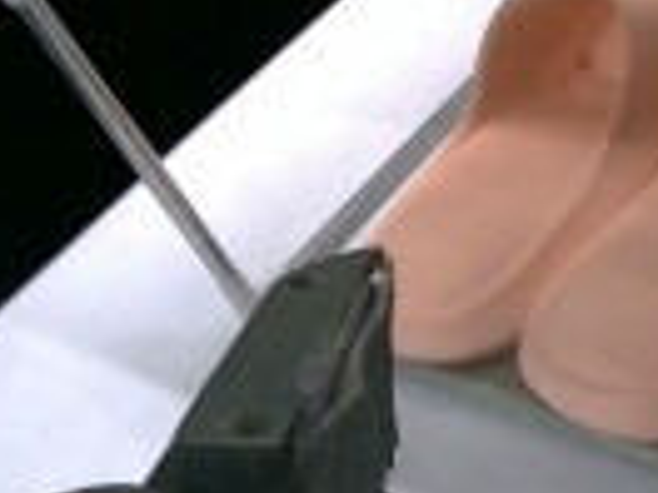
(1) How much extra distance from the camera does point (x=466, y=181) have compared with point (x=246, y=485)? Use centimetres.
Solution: With point (x=246, y=485) set to zero depth, point (x=466, y=181) sits at 34.8cm.
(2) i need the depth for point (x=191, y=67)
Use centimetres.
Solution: The z-distance from the camera to point (x=191, y=67) is 103.4cm.
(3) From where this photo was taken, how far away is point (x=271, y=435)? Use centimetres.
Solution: From the look of it, point (x=271, y=435) is 7.8cm from the camera.
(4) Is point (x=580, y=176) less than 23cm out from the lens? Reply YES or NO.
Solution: NO.
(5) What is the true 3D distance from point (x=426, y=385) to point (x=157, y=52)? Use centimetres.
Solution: The Euclidean distance from point (x=426, y=385) to point (x=157, y=52) measures 69.6cm.
